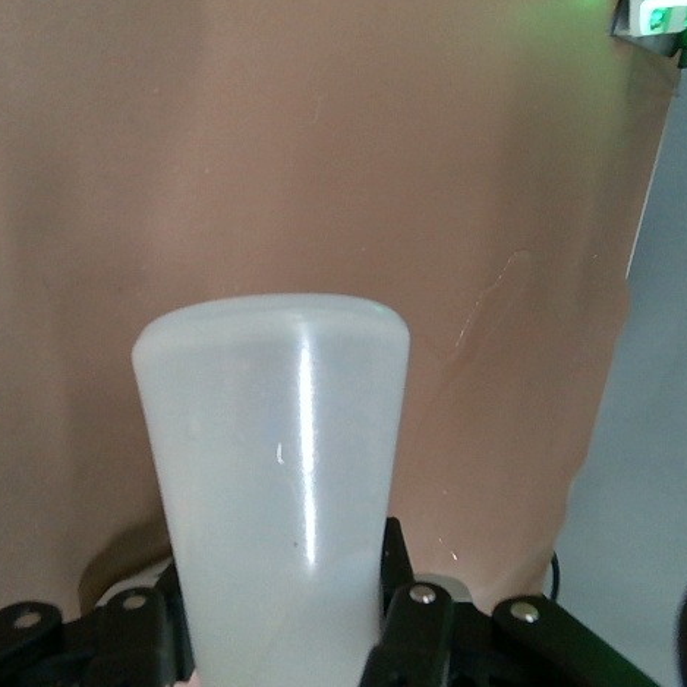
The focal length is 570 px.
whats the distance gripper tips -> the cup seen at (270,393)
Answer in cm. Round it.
7 centimeters.
